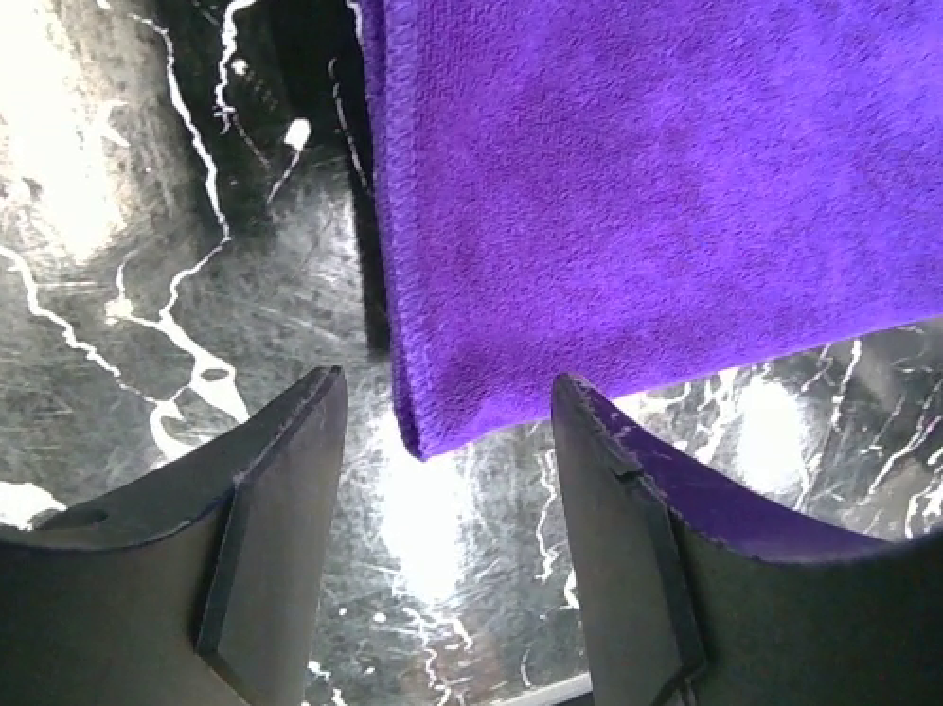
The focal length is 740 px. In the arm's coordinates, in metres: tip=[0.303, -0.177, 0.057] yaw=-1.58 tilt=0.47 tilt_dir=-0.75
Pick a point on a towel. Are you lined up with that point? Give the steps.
Towel: at (716, 89)
Going straight down, the gripper lands at: (405, 311)
Gap right in the picture ~ 0.077 m
Gap up in the picture ~ 0.047 m
Picture right, in the arm's axes = (cos(yaw), sin(yaw)) = (cos(-1.58), sin(-1.58)) = (-0.009, -1.000)
Picture up, in the arm's axes = (-sin(yaw), cos(yaw)) = (1.000, -0.009)
Move = gap right * picture right + gap up * picture up = 0.077 * (-0.009, -1.000) + 0.047 * (1.000, -0.009) = (0.046, -0.077) m
New position = tip + move = (0.303, -0.177) + (0.046, -0.077) = (0.349, -0.254) m
Length of the move = sqrt(0.046**2 + (-0.077)**2) = 0.090 m
Lined up (within 0.02 m)? 0.090 >= 0.02, so no
